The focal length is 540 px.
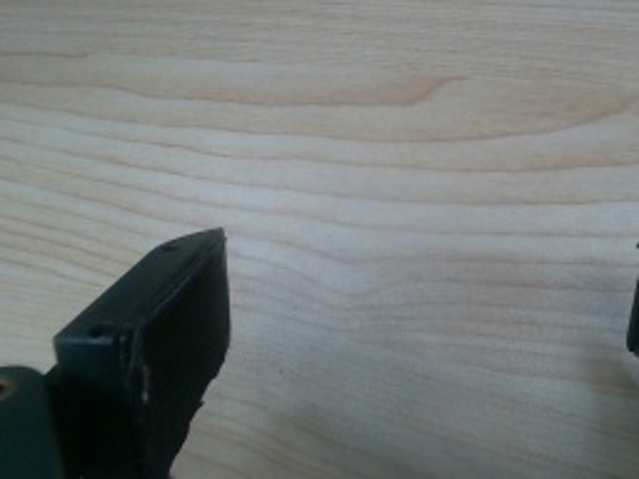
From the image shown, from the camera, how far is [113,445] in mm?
68

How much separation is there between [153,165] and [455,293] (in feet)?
0.320

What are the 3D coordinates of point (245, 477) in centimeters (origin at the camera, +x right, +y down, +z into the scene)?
(-1.4, 4.7, 10.8)

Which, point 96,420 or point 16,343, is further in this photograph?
point 16,343

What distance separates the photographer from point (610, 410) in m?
0.098

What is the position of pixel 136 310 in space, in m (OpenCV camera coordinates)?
(-0.023, 0.009, 0.070)

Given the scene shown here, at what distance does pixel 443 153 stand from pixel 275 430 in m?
0.080

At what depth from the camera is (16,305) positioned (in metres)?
0.148

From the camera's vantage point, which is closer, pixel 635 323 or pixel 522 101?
pixel 635 323

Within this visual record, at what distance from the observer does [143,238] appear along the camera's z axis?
15.0 centimetres

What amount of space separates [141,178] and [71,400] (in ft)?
0.346

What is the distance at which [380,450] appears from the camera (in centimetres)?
10.5

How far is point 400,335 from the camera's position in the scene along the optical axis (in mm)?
117

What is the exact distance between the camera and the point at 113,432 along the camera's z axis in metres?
0.068

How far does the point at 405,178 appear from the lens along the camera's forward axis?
14.0 cm

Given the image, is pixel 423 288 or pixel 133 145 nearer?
pixel 423 288

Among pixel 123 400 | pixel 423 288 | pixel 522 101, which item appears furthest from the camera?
pixel 522 101

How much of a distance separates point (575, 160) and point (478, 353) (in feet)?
0.189

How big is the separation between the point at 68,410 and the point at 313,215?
0.083 metres

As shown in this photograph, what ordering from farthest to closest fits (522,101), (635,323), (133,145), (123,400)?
(133,145), (522,101), (635,323), (123,400)

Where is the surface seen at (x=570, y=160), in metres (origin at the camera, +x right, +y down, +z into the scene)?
(0.064, -0.020, 0.131)

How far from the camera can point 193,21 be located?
205mm

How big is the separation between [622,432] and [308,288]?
72mm
